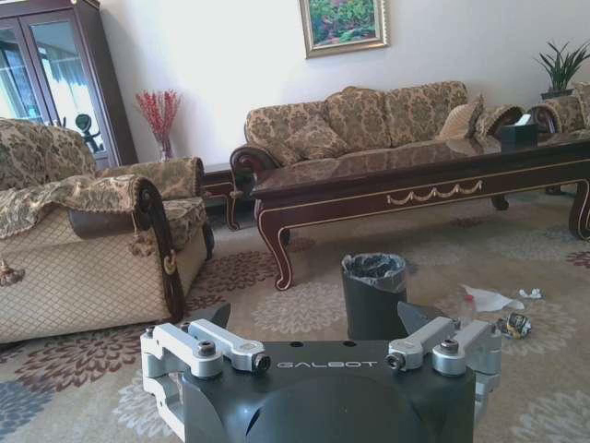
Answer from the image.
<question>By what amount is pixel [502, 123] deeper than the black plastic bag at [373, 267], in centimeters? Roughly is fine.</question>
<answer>137 centimeters.</answer>
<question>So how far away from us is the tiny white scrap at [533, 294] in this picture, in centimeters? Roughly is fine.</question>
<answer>138 centimeters.</answer>
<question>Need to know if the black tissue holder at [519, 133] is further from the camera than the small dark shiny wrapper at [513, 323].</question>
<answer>Yes.</answer>
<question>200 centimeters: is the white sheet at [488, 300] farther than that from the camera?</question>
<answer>No.</answer>
